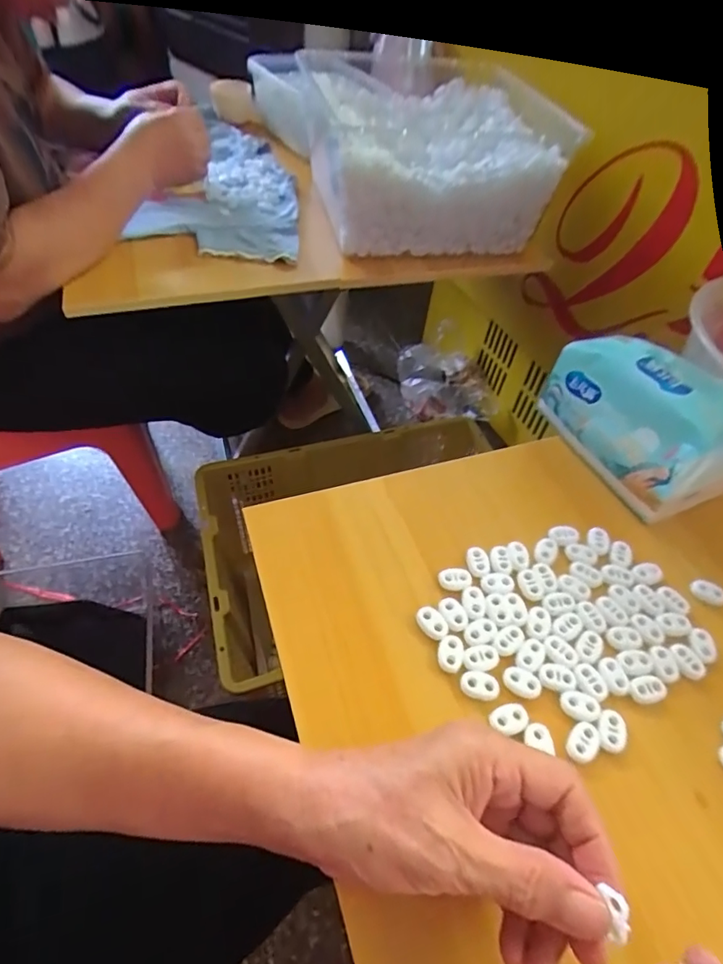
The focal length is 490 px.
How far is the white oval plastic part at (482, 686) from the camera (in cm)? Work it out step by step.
Edge pixels: (459, 686), (499, 686)
Real size ~ 2.4 cm
Size in pixels = 499 - 459 = 40 px
Distance = focal length * real size / size in pixels = 490 * 2.4 / 40 = 29.4 cm
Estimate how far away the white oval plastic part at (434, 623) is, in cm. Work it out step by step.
Edge pixels: (419, 609), (444, 637)
Real size ~ 2.4 cm
Size in pixels = sqrt((444 - 419)**2 + (637 - 609)**2) = 38 px
Distance = focal length * real size / size in pixels = 490 * 2.4 / 38 = 30.9 cm
